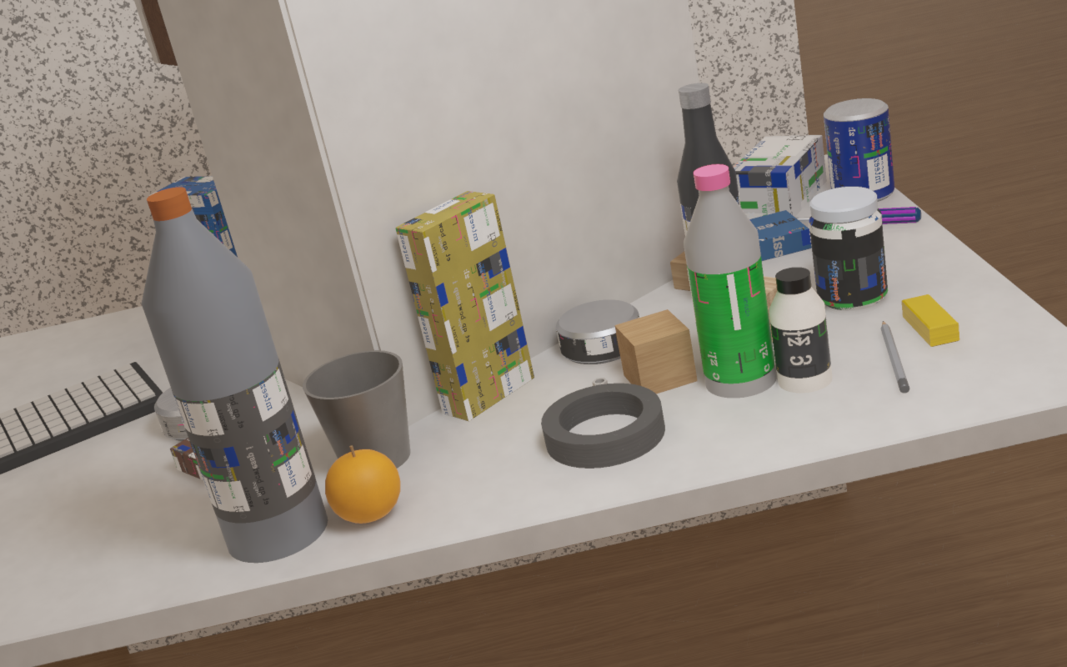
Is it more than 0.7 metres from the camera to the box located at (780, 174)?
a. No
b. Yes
b
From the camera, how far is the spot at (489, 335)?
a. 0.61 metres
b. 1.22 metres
b
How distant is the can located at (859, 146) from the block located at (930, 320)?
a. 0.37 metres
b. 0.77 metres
a
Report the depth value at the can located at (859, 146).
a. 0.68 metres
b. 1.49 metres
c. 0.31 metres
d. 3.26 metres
b
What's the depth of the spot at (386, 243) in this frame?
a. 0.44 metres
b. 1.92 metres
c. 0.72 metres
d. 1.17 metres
d
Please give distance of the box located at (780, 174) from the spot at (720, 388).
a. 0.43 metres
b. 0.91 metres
a
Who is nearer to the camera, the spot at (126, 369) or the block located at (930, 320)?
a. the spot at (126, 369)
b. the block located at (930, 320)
b
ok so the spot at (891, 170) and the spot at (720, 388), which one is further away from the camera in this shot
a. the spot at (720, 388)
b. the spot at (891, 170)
b
